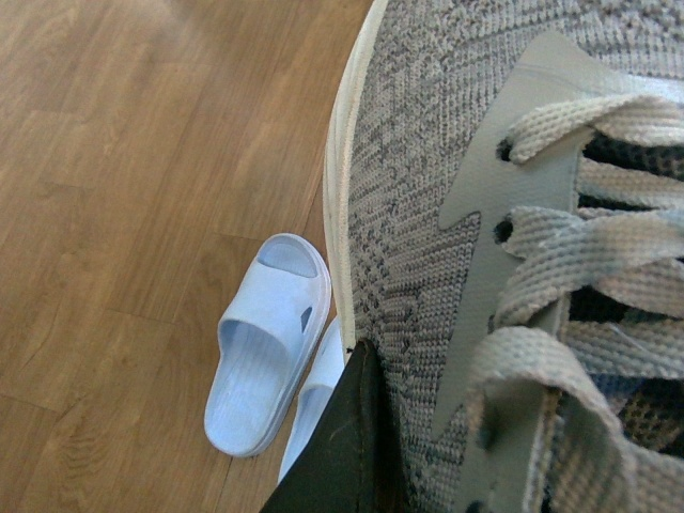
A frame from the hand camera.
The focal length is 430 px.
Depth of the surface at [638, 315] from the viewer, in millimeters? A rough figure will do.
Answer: 61mm
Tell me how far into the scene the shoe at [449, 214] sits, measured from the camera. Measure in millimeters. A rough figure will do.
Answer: 75mm
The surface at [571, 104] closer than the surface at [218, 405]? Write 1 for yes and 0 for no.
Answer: 1
